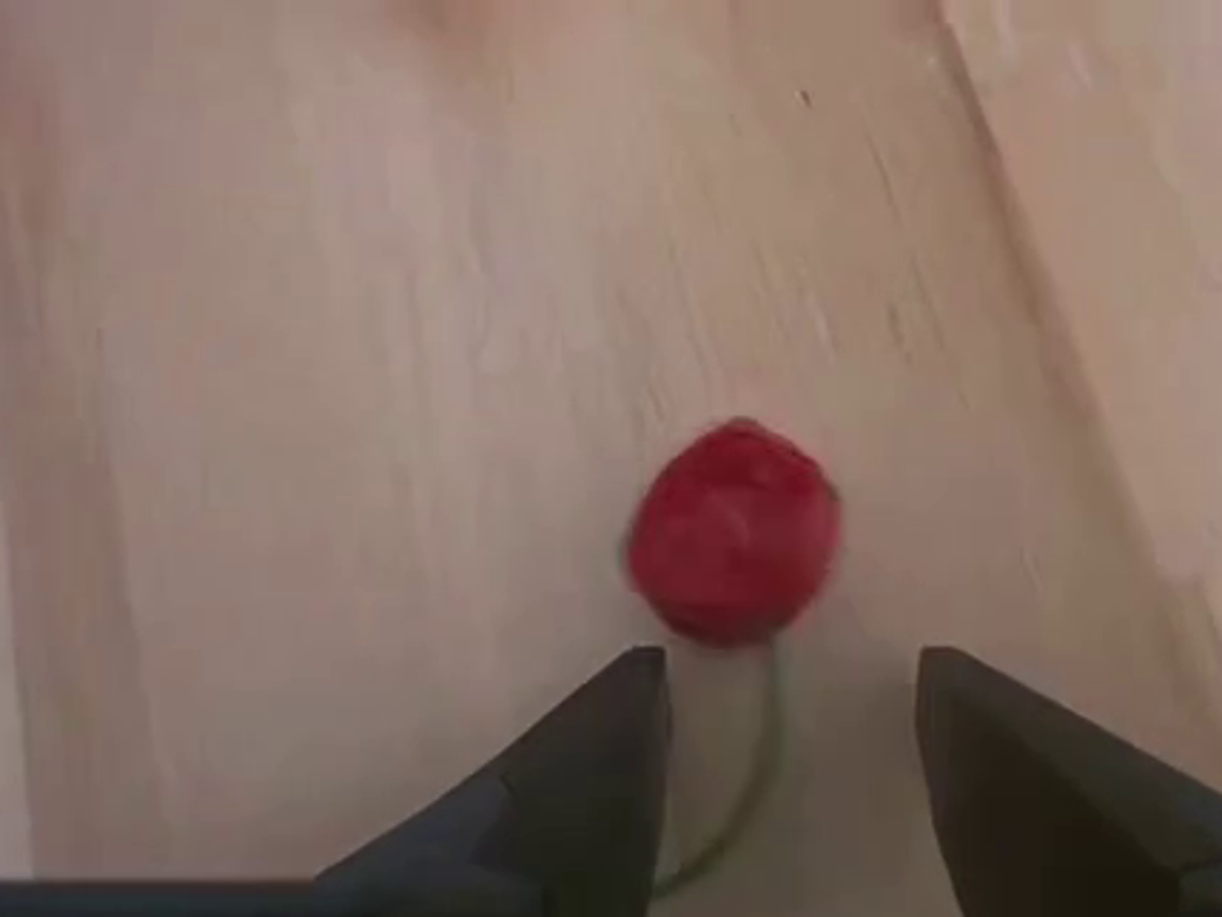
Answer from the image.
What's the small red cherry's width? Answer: approximately 0.025 m
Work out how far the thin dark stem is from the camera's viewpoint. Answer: approximately 0.107 m
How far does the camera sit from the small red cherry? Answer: approximately 0.100 m
